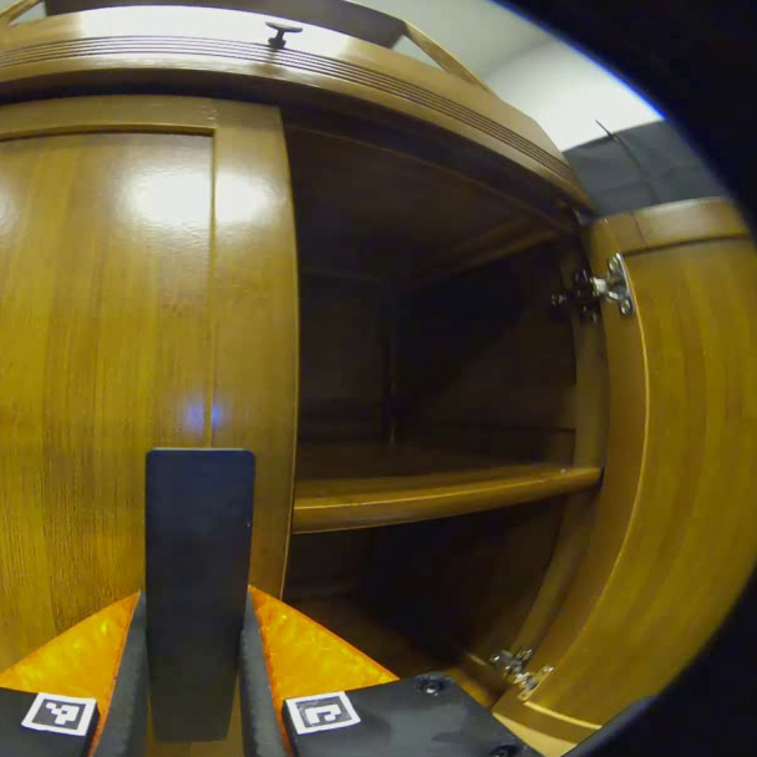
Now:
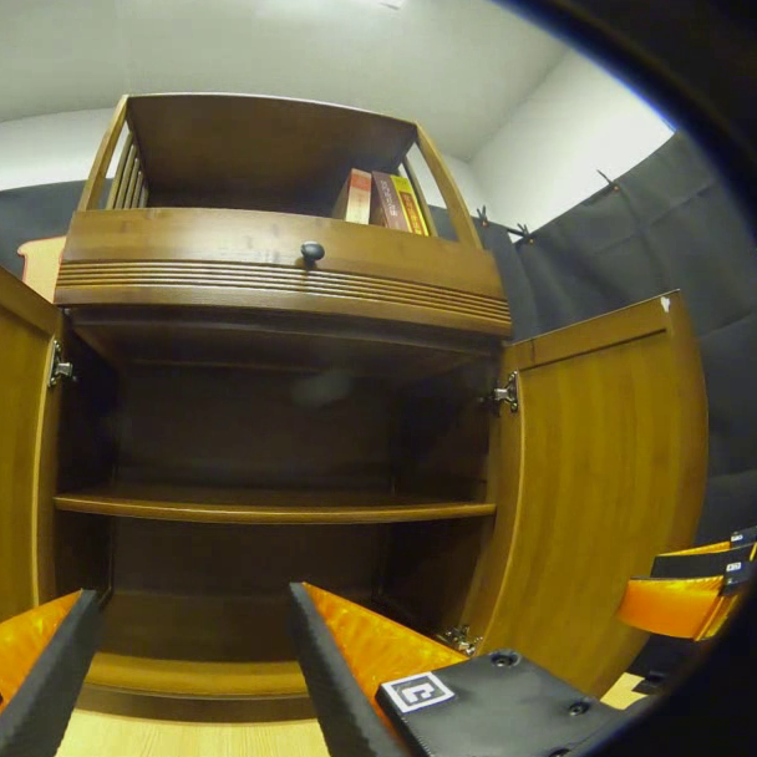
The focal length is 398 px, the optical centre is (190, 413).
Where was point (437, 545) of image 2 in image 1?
[485, 529]
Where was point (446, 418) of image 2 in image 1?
[485, 334]
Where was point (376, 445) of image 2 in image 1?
[365, 379]
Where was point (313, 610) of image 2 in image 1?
on the gripper
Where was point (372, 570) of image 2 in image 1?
[360, 554]
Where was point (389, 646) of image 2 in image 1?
on the gripper
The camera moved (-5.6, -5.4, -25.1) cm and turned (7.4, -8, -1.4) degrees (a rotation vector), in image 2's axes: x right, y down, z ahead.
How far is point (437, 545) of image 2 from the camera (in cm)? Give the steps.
In image 1: (485, 529)
Lens distortion: too large to triangulate
Depth by eye ≈ 51.0 cm
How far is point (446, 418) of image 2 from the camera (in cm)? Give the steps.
In image 1: (485, 334)
Lens distortion: too large to triangulate
Depth by eye ≈ 53.3 cm
